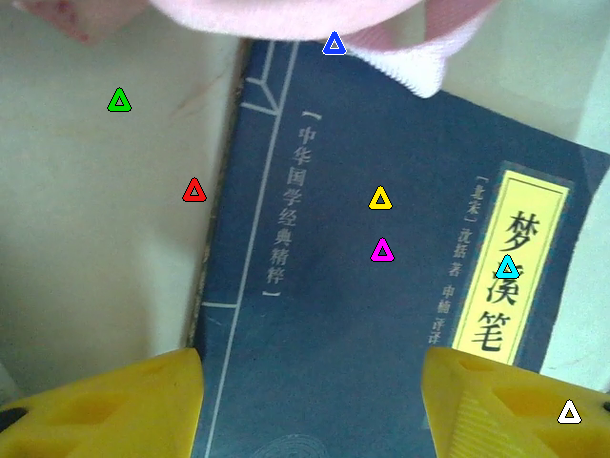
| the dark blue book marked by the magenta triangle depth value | 109 mm. |
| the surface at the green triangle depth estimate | 81 mm. |
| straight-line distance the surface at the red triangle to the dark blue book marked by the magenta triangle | 55 mm. |
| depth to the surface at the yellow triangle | 106 mm. |
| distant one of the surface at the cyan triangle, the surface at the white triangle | The surface at the cyan triangle. |
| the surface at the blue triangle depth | 90 mm. |
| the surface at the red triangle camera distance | 92 mm. |
